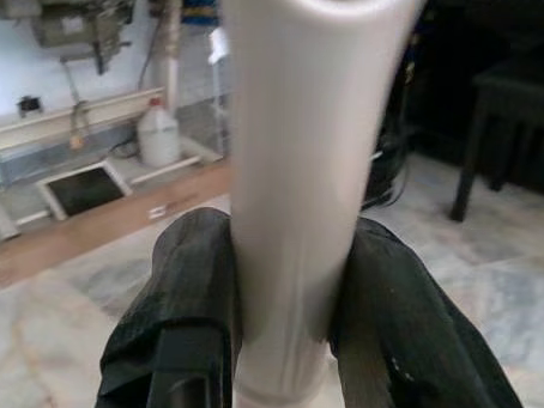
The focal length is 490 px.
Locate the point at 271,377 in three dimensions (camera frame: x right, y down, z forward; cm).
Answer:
(0.0, 3.5, 9.9)

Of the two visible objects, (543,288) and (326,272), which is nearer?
(326,272)

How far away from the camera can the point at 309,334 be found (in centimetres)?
9.1

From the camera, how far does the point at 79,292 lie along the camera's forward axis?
112.7cm

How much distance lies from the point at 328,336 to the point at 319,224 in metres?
0.03

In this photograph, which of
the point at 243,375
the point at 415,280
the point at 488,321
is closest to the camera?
the point at 415,280

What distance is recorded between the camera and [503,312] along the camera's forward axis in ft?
3.54

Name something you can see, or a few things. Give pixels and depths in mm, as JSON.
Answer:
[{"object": "beige broom handle", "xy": [290, 129], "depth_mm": 65}]

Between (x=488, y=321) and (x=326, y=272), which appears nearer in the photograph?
(x=326, y=272)

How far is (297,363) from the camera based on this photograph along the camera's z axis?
0.316 ft

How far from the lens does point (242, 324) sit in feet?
0.29

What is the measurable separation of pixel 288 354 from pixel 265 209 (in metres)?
0.03

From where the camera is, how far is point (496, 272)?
3.928 feet

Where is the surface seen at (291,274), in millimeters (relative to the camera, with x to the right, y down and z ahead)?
(3, 11, 80)

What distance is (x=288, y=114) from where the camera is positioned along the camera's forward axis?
0.208ft

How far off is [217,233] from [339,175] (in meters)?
0.03

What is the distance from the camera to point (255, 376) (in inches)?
3.89
